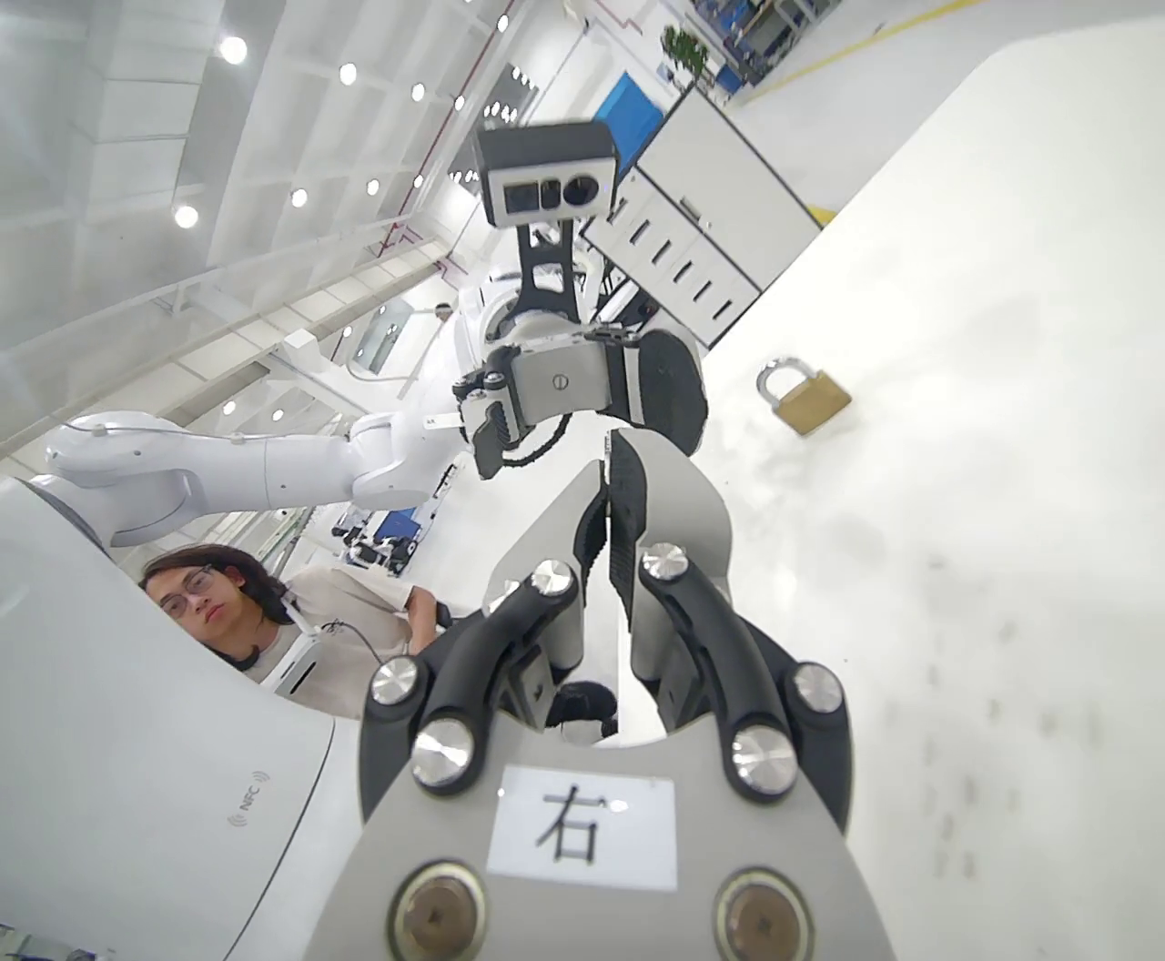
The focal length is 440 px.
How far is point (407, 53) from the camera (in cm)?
400.3
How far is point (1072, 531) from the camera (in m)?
0.157
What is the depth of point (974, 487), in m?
0.199
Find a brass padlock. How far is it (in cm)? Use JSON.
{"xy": [815, 399], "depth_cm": 30.7}
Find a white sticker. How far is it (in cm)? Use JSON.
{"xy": [560, 825], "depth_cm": 5.1}
